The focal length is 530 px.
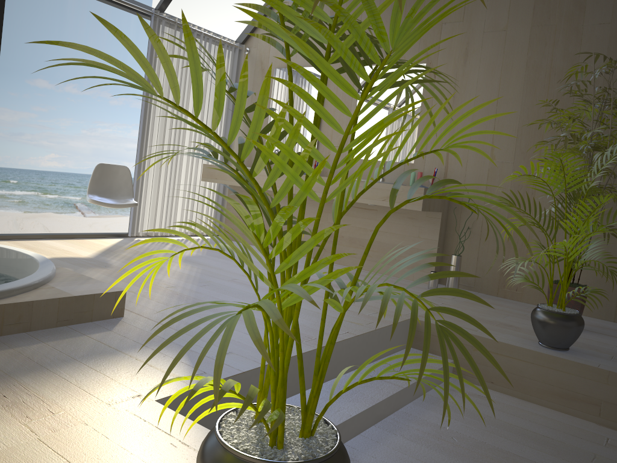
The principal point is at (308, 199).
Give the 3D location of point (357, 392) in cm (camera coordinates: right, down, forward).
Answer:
(21, 84, 233)

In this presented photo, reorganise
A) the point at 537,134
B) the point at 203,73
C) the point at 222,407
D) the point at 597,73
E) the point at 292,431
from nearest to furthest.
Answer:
the point at 222,407 → the point at 292,431 → the point at 597,73 → the point at 537,134 → the point at 203,73

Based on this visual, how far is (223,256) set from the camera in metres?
4.56

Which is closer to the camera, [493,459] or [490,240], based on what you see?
[493,459]

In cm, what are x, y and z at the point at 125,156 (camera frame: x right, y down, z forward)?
(-514, -121, 1500)

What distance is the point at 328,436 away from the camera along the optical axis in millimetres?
1034

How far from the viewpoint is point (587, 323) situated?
3549 mm

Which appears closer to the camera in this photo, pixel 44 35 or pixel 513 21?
pixel 513 21

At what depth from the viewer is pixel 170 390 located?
1.72 metres

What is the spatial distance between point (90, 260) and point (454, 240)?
2.79 m

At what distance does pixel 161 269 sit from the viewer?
367cm

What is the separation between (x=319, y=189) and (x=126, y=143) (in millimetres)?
11767

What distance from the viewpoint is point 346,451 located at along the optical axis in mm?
1042

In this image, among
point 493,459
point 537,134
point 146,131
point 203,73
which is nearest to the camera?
point 493,459

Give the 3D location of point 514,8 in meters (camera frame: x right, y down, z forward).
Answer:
(1.61, -1.49, 4.17)

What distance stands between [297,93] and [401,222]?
3832 millimetres

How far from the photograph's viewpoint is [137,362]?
192cm

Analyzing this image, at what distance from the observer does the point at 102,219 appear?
14817 mm

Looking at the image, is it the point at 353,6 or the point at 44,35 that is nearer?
the point at 353,6

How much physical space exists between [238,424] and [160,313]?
1653 millimetres

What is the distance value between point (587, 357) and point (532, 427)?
1.83 ft

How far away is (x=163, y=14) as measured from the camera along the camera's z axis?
4.91 metres

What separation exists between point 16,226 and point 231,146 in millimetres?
10296
